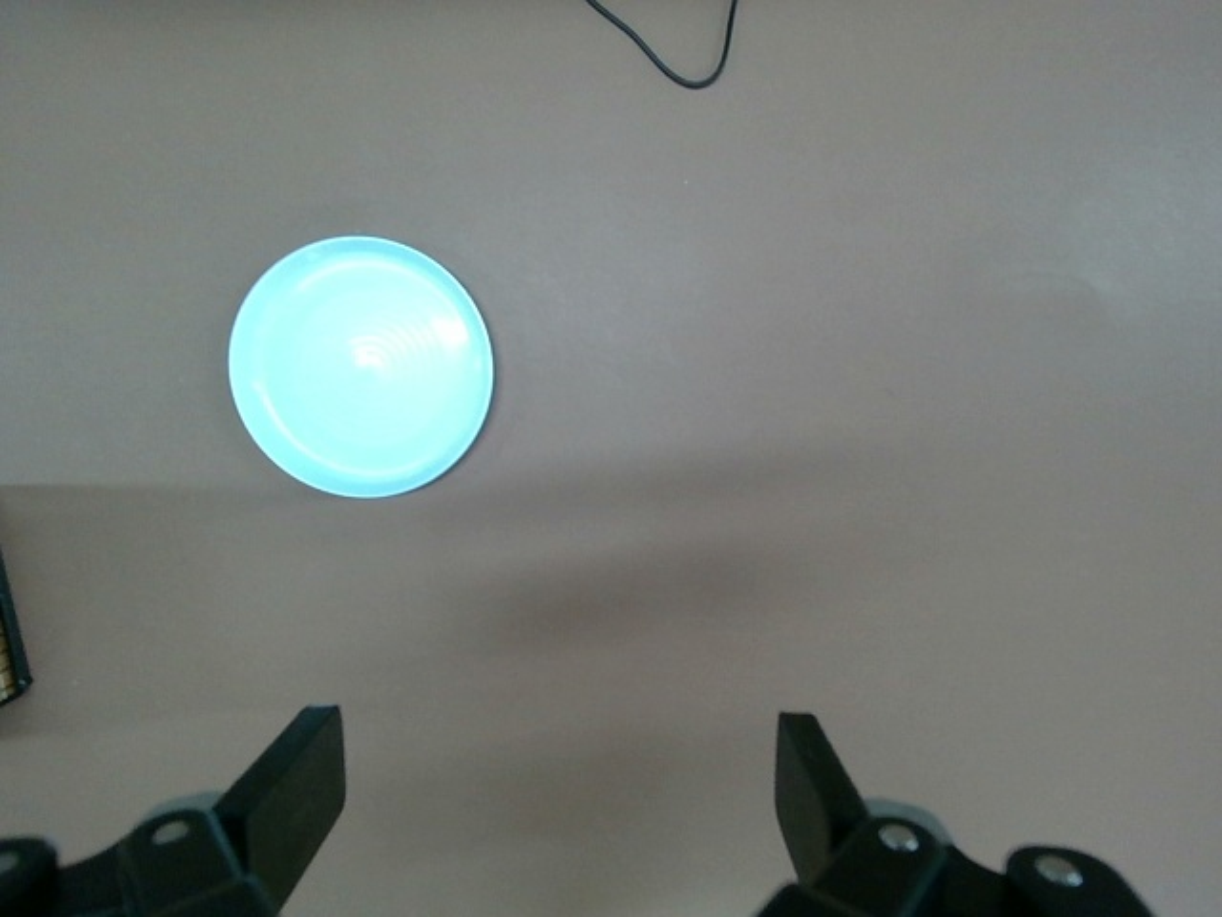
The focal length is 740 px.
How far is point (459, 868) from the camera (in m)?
0.59
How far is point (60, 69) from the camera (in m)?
0.51
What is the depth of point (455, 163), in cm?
53.2
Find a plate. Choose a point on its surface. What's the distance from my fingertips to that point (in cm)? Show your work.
Where the fingertips would meet: at (567, 730), depth ≈ 16.4 cm
Plate: at (358, 342), depth ≈ 53.5 cm
Forward = object depth - fingertip depth = 53.5 - 16.4 = 37.1 cm
Right of the fingertips ≈ -17.6 cm
Down from the fingertips ≈ -14.6 cm
Total distance = √(forward² + right² + down²) = √(37.1² + (-17.6)² + (-14.6)²) = 43.6 cm
